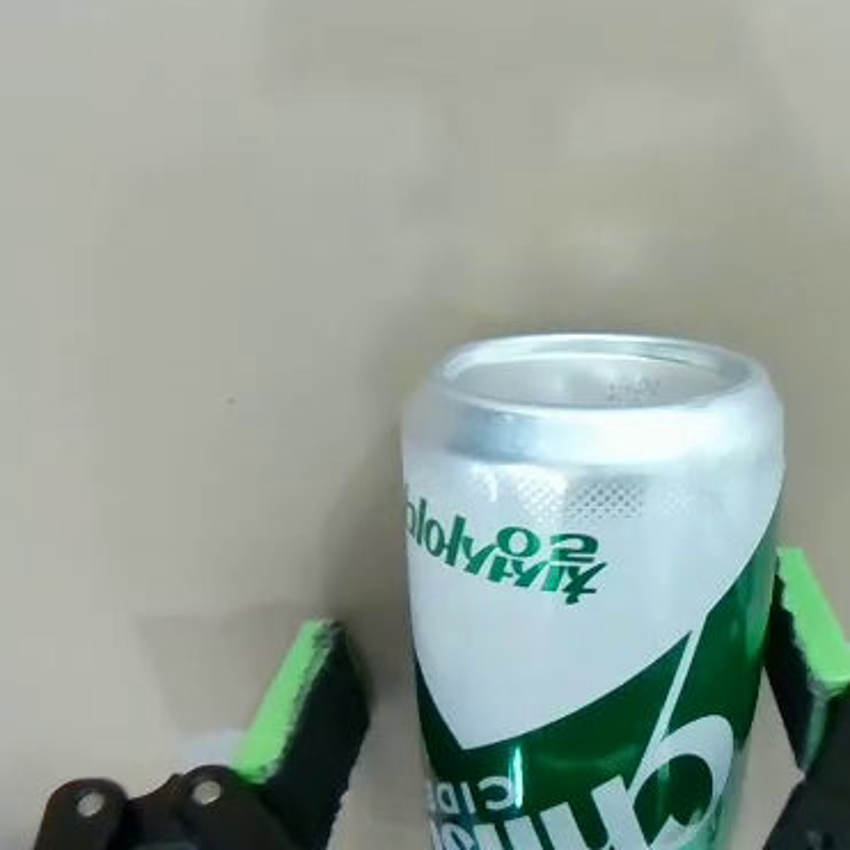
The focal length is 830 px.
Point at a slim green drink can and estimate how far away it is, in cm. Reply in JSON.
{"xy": [594, 479], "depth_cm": 8.9}
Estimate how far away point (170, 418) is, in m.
0.136
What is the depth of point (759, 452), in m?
0.096
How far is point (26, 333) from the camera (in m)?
0.132
